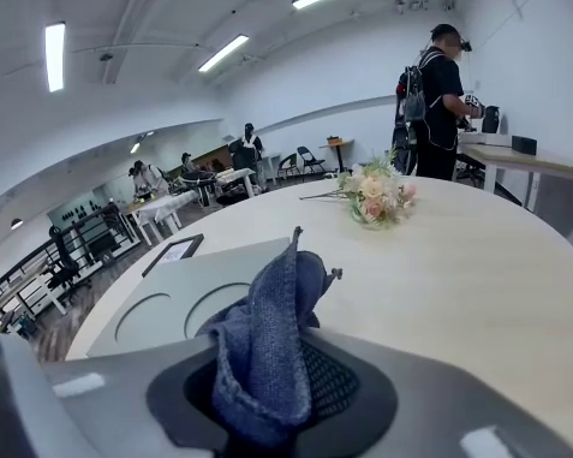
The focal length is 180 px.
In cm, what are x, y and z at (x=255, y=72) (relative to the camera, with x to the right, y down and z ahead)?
(-69.4, -378.2, 355.0)

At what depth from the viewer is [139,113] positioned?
275.9 centimetres

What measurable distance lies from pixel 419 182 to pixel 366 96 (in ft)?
12.190

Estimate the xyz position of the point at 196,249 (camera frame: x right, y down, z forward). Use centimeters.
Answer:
(-23.3, 5.2, 43.2)

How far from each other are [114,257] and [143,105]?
3.235 meters

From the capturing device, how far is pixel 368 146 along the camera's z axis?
3.543 m

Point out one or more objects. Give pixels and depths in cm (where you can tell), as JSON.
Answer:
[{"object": "box", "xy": [184, 291], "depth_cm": 19.6}, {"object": "cloth", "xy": [264, 332]}]

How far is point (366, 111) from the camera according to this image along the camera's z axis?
10.485 ft

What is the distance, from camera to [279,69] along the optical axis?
3.315 metres

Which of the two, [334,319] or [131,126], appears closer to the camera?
[334,319]

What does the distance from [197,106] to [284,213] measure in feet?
16.862

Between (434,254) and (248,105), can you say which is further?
(248,105)

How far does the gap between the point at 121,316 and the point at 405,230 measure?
461mm

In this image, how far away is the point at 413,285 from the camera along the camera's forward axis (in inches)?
7.58

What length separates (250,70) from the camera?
3.552 metres

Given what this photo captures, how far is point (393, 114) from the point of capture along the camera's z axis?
9.792ft

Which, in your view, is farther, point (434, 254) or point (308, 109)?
point (308, 109)

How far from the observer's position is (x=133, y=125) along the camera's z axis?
271.4 centimetres
